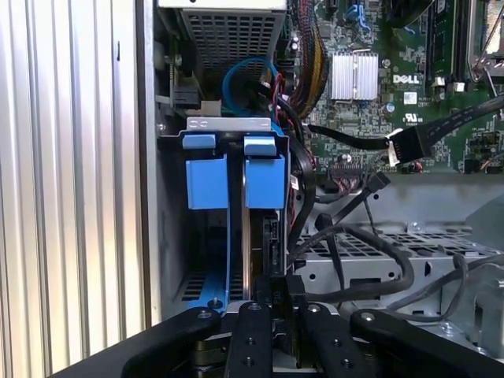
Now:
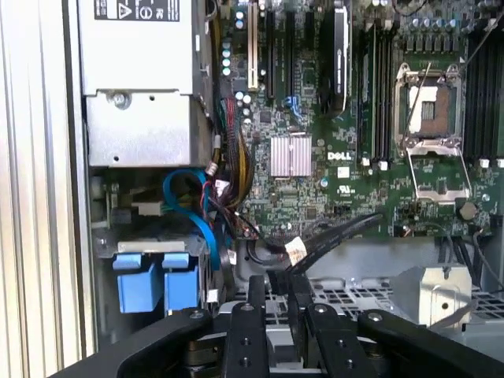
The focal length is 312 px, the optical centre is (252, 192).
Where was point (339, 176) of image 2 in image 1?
[406, 102]
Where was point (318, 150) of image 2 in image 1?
[383, 72]
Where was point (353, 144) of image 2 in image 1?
[422, 65]
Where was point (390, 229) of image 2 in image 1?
[461, 164]
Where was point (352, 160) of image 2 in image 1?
[420, 84]
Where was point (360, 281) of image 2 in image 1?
[423, 226]
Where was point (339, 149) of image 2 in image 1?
[406, 71]
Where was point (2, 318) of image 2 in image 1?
[20, 264]
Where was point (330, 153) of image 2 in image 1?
[395, 76]
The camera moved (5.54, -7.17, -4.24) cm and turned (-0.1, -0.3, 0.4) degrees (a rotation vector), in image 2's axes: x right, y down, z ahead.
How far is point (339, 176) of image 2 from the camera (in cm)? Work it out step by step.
Match in image 1: (406, 102)
Lens distortion: small
Without the rotation = (406, 102) rotated by (0.1, 0.3, -0.4) degrees = (407, 100)
Parallax in y = 100 − 176 = -76 px
Pixels from centre = 100 − 192 = -92 px
Depth = (focal length × move down − pixels from centre × move ahead) / parallax = (312 × (-7.17) − (-92) × (-4.24)) / (-76) = (-2237.04 − 390.08) / (-76) = -2627.12 / (-76) = 34.6 cm
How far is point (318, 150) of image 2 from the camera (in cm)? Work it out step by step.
Match in image 1: (383, 72)
Lens distortion: small
Without the rotation = (383, 72) rotated by (0.1, 0.3, -0.4) degrees = (384, 70)
Parallax in y = 70 − 150 = -80 px
Pixels from centre = 70 − 192 = -122 px
Depth = (focal length × move down − pixels from centre × move ahead) / parallax = (312 × (-7.17) − (-122) × (-4.24)) / (-80) = (-2237.04 − 517.28) / (-80) = -2754.32 / (-80) = 34.4 cm
